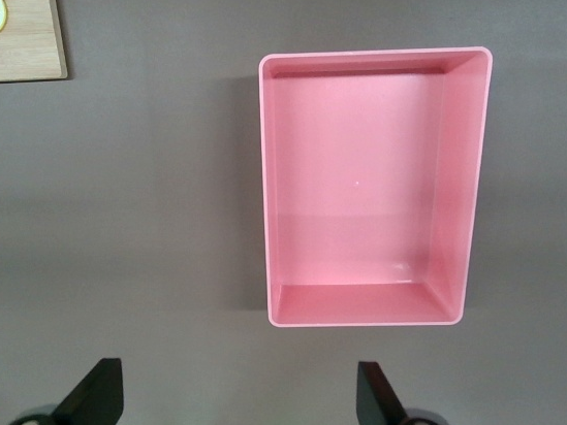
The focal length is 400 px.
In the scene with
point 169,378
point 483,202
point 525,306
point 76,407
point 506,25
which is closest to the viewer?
point 76,407

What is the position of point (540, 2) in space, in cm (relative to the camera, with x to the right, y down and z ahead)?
(30.9, -25.3, 49.5)

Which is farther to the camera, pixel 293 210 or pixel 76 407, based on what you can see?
pixel 293 210

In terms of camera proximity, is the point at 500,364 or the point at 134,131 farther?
the point at 500,364

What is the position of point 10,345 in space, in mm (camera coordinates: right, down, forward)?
(-446, 217, 626)

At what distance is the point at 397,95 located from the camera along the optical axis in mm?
522

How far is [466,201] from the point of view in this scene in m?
0.469

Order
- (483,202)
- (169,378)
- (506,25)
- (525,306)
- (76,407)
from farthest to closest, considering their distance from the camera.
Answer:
(169,378) > (525,306) > (483,202) > (506,25) > (76,407)

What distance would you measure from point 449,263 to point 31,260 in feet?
1.967

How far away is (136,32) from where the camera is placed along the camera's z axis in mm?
506

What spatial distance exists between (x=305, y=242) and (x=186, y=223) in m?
0.173

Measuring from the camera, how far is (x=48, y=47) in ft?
1.638

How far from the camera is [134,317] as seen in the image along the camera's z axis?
0.611 m

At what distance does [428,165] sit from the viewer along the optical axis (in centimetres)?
54.5

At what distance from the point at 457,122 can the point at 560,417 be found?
1.731ft

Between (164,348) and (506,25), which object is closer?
(506,25)

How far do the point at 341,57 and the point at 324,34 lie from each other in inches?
3.95

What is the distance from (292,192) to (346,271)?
143 millimetres

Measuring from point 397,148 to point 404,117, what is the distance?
4.1 centimetres

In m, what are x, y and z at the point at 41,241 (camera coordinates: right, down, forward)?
(-0.361, 0.044, 0.580)

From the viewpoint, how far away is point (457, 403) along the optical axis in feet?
2.118

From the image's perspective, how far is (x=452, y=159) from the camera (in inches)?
19.69

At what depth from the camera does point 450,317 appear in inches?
19.76
